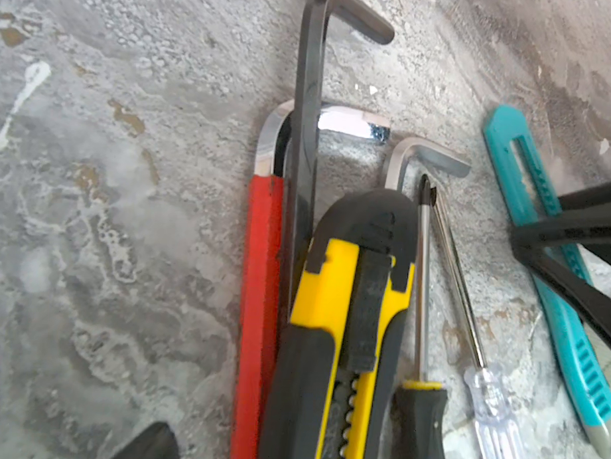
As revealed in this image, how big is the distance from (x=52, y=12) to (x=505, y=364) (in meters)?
0.203

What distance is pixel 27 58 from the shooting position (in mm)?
140

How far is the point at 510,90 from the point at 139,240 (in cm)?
17.9

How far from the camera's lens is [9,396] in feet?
0.432

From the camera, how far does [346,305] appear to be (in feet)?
0.432

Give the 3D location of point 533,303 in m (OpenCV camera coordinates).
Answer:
(0.109, 0.033, 0.200)

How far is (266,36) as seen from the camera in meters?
0.166

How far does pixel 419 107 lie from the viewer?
0.618 feet

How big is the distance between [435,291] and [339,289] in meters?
0.066

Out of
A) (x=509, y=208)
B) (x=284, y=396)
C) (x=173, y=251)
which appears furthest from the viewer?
(x=509, y=208)

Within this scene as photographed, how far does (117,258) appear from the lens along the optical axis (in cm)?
14.3

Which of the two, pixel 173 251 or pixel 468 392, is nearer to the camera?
pixel 173 251

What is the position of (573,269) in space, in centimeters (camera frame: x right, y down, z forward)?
(12.3, 1.8, 18.7)

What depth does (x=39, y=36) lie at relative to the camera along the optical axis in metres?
0.141

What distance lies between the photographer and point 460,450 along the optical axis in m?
0.177

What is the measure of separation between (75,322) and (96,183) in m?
0.036

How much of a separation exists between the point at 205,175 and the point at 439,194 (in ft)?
0.308

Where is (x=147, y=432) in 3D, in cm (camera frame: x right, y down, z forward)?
(-2.9, 3.6, 10.0)

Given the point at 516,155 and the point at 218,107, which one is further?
the point at 516,155

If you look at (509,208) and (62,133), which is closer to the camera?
(62,133)

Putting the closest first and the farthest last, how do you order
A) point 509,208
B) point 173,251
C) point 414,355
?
point 173,251 < point 414,355 < point 509,208

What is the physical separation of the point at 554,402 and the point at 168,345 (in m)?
0.170

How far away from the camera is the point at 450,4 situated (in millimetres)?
202
